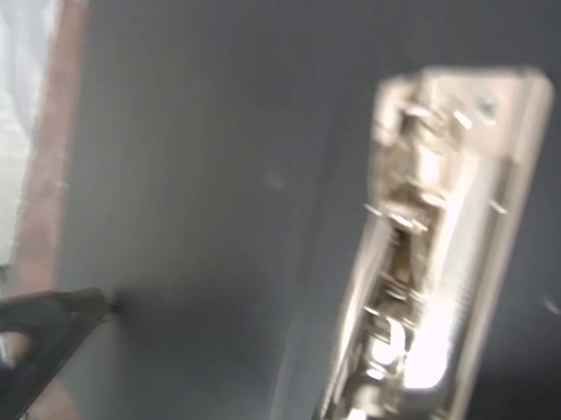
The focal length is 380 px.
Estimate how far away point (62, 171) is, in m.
0.278
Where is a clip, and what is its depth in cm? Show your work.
Position in the image: (432, 269)
Edge pixels: (354, 263), (496, 300)
Size in pixels = √((496 − 354)² + (300 − 263)²) = 147 px
True size ≈ 3.8 cm
Depth = focal length × true size / size in pixels = 380 × 3.8 / 147 = 9.8 cm
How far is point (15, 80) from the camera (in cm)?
38.2
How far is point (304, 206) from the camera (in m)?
0.119
